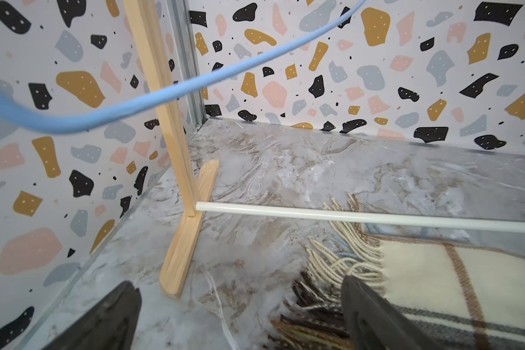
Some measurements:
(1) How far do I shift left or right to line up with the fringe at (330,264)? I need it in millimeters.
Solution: 108 millimeters right.
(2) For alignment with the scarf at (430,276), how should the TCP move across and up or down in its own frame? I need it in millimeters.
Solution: 188 millimeters right / 93 millimeters down.
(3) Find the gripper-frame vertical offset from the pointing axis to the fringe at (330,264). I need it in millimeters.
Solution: 119 millimeters down.
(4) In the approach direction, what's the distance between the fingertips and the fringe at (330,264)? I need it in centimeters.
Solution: 11.4 centimeters.
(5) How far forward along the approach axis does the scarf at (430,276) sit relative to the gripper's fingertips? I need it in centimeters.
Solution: 7.8 centimeters.
